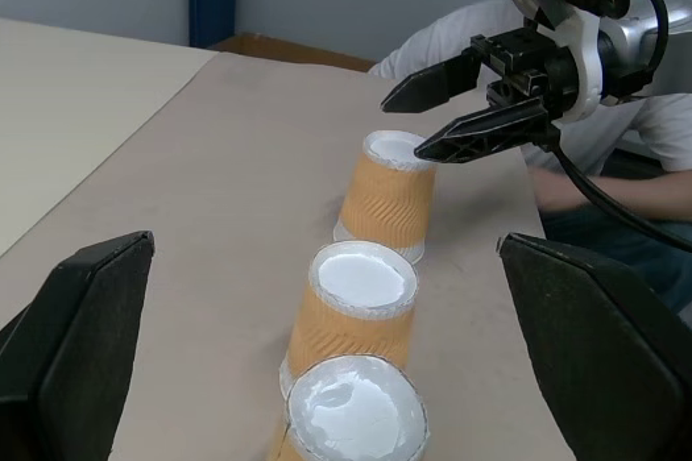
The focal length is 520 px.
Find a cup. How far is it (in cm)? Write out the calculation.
Position in the image: (390, 192)
Endpoints: (352, 180), (430, 203)
Size in the image = √((430 − 352)² + (203 − 180)²) = 81 px
Actual size ≈ 5.7 cm
Depth = focal length × actual size ÷ size in the image = 520 × 5.7 ÷ 81 = 36.6 cm
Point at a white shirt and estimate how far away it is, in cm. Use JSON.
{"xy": [668, 123], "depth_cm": 79.5}
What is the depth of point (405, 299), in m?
0.23
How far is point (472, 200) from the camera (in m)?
0.46
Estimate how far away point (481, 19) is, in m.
0.85
